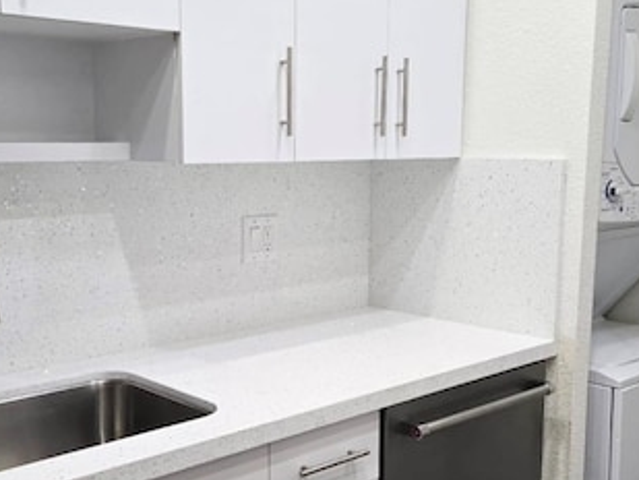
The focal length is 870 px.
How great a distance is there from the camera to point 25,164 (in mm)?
1822

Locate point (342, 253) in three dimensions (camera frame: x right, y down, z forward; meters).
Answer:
(0.06, 0.04, 2.50)

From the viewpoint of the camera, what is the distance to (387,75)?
208 centimetres

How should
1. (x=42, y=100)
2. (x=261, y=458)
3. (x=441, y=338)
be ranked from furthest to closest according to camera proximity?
1. (x=441, y=338)
2. (x=42, y=100)
3. (x=261, y=458)

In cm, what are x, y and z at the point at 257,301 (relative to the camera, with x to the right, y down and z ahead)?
(-16, 16, 230)

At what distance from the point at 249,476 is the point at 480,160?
111 centimetres

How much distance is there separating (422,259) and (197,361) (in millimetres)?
770

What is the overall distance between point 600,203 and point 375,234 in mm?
654

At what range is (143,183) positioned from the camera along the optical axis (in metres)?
2.03

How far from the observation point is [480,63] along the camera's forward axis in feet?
7.40

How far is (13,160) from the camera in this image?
1.55 m

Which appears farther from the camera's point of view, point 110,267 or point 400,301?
point 400,301

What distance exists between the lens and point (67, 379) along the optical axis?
1.80 meters

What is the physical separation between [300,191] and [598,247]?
81 cm

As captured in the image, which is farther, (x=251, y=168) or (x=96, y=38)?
(x=251, y=168)

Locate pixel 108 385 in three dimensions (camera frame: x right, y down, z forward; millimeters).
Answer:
(-451, 312, 1849)

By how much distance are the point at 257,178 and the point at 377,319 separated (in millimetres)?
510

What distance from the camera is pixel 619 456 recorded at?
223cm

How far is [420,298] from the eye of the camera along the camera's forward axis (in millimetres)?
2444

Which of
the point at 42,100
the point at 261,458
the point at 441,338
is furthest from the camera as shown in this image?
the point at 441,338

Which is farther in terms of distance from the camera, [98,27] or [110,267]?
[110,267]

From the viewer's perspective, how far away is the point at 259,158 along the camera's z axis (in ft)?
6.01

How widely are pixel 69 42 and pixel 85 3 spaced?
37 cm
